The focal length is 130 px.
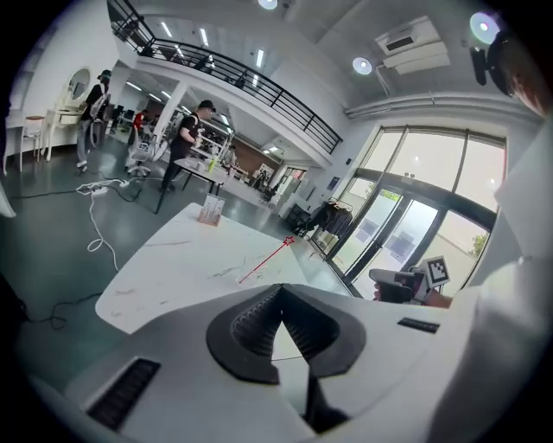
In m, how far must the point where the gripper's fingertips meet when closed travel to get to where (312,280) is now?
2.39

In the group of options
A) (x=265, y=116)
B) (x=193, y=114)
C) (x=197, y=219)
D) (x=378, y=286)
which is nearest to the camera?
(x=378, y=286)

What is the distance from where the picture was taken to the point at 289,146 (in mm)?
5073

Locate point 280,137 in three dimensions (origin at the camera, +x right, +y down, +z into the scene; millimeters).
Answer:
(102, -3251, 4586)

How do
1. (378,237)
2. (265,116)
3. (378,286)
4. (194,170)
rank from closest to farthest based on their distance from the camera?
(378,286)
(194,170)
(378,237)
(265,116)

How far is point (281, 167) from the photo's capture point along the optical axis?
637.6 cm

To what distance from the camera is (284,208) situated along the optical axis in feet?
15.72

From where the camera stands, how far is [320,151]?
13.078 feet

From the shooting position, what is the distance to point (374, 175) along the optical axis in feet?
9.63

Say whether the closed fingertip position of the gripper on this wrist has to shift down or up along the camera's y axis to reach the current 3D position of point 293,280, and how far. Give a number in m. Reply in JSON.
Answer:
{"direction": "down", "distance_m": 0.241}

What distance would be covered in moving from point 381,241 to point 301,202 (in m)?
2.79

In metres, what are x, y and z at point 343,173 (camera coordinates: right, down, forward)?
(2.000, -1.437, 3.616)

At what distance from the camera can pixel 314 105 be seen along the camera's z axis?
3.57m

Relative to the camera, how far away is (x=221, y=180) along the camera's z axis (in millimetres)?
1621

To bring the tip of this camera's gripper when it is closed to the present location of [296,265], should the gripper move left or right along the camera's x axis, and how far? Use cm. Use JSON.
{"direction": "right", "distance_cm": 10.6}

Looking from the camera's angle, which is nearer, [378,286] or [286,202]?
[378,286]

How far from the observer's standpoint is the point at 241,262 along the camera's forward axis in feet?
1.71

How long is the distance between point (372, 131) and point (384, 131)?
0.47 m

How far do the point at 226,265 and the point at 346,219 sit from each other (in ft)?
9.95

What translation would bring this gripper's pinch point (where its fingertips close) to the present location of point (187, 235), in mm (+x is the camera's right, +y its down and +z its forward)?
(-369, 8, 355)

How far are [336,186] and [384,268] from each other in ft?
8.44

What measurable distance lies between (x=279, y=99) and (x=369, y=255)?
498.4cm

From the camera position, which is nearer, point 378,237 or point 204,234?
point 204,234

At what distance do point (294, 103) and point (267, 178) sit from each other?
11.773 ft

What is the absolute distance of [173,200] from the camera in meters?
1.84

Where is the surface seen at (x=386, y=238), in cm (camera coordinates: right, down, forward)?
(223.5, 36.5, 222.1)

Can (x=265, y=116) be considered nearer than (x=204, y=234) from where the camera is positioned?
No
